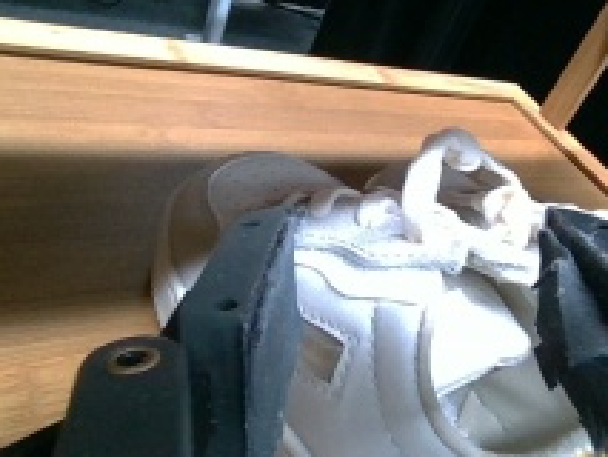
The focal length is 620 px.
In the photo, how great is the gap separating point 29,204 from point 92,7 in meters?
1.948

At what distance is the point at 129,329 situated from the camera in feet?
0.582

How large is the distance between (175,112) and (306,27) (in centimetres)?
203.5

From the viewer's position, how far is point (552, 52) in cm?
133.8

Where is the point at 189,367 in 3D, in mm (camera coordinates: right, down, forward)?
(-13, 16, 75)

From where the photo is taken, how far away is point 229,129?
269 mm

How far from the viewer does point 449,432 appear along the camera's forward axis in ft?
0.286

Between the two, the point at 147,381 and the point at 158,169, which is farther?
the point at 158,169

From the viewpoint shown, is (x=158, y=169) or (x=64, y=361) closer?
(x=64, y=361)

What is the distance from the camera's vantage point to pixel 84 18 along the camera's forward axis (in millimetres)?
1882

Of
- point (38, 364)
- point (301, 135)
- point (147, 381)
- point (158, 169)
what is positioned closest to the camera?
point (147, 381)

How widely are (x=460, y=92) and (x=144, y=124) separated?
212mm

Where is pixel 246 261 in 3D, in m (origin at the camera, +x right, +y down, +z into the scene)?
(-0.008, 0.005, 0.087)

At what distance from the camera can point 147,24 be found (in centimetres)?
198.2

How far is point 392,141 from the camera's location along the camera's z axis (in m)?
0.310

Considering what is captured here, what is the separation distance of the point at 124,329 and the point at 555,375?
129 millimetres

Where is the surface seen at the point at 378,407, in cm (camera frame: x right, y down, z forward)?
(1.1, 2.7, 9.4)

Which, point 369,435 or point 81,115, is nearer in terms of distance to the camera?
point 369,435

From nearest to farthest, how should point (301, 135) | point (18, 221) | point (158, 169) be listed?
point (18, 221)
point (158, 169)
point (301, 135)

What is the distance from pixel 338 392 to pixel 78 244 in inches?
4.84

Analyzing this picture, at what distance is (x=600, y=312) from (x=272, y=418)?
0.046 metres

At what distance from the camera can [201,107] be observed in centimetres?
27.3

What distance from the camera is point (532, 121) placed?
1.282 ft
